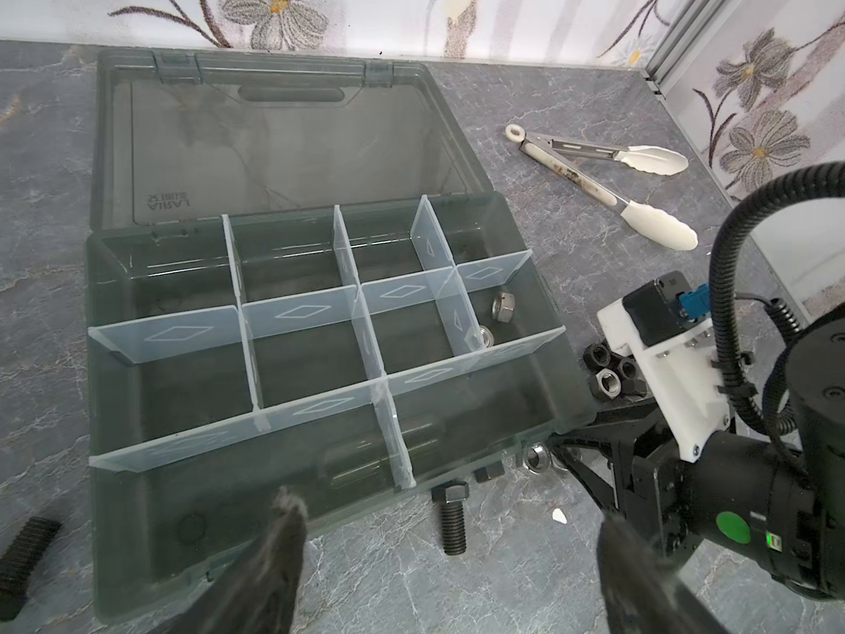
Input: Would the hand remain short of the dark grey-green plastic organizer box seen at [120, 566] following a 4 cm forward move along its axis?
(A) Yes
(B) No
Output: A
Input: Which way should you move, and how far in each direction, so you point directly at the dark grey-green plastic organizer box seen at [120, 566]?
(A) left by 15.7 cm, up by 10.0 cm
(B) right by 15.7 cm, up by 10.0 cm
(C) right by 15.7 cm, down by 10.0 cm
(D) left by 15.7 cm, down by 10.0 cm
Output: D
